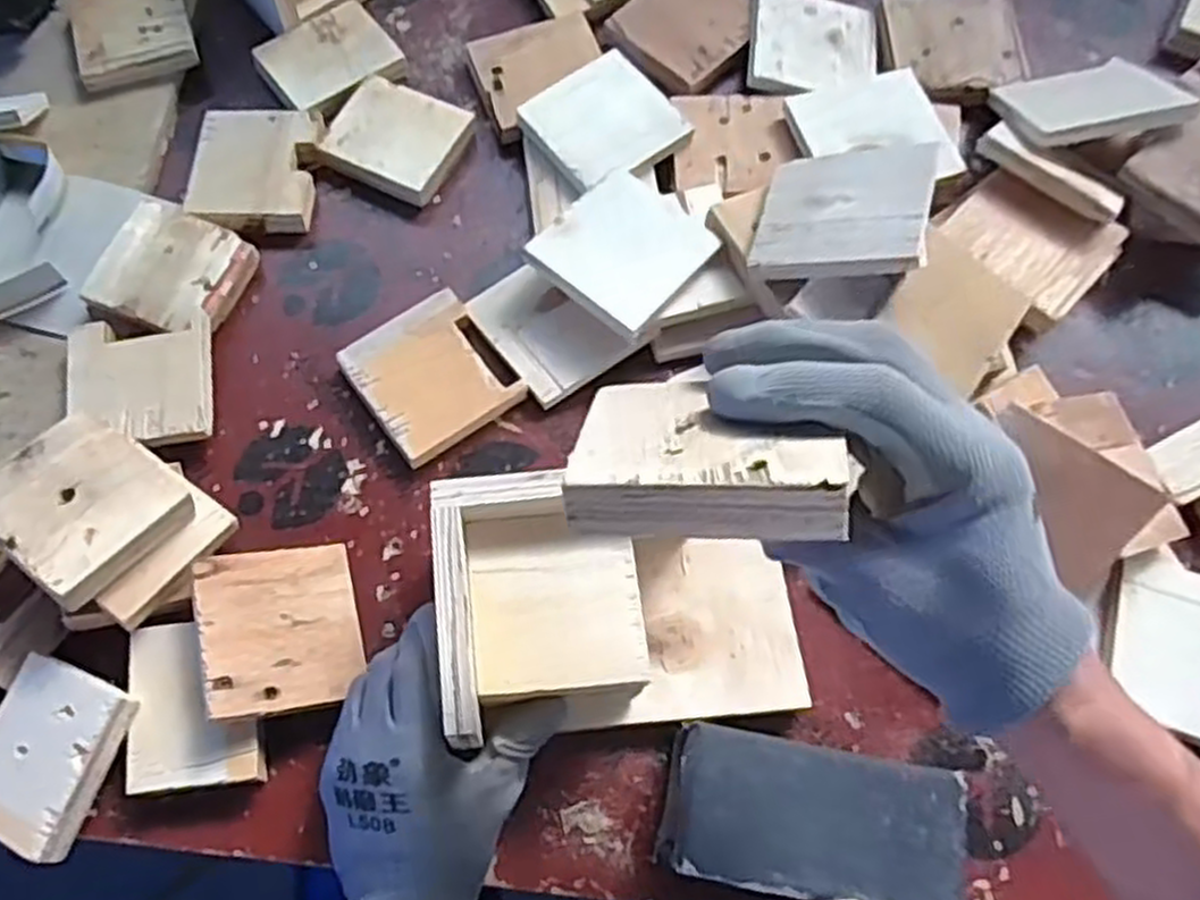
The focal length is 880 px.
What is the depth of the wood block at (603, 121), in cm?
60.5
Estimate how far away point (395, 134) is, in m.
0.618
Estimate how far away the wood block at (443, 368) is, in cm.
55.9
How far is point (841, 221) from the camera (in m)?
0.511
